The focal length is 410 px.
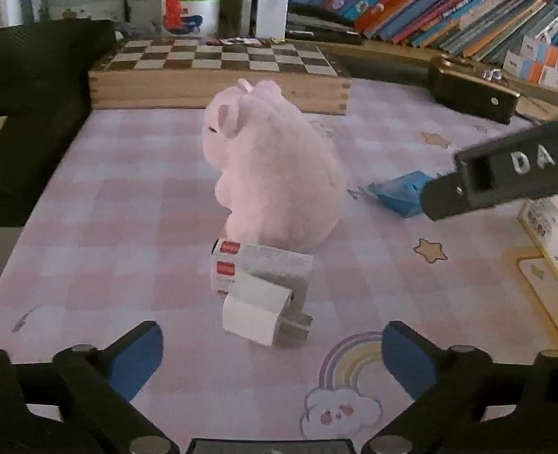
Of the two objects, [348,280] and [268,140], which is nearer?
[268,140]

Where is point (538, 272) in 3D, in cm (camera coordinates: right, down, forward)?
(20.9, 3.6, 28.2)

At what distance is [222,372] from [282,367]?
0.03 meters

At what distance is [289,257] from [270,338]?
0.152ft

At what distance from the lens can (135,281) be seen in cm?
23.9

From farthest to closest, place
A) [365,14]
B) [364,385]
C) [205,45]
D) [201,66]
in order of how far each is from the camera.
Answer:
1. [365,14]
2. [205,45]
3. [201,66]
4. [364,385]

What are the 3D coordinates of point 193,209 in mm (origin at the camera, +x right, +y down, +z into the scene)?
(-63, -13, 297)

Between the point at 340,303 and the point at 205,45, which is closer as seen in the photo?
the point at 340,303

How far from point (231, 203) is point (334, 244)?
0.08 metres

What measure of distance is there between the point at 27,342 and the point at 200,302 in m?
0.10

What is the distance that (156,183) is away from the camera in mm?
319

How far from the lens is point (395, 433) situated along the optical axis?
0.06 m

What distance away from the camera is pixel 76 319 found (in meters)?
0.21

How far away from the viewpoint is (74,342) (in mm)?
199

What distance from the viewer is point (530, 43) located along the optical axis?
614 mm

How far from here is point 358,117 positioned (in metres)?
0.46

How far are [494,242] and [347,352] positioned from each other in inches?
6.90

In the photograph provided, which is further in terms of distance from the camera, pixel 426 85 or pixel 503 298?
pixel 426 85

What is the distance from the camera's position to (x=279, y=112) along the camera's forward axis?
0.24 metres

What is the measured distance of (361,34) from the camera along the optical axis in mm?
624

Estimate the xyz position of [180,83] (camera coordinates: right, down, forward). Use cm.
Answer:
(-10.3, -15.2, 40.8)

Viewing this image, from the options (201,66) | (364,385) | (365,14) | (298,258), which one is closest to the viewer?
(364,385)
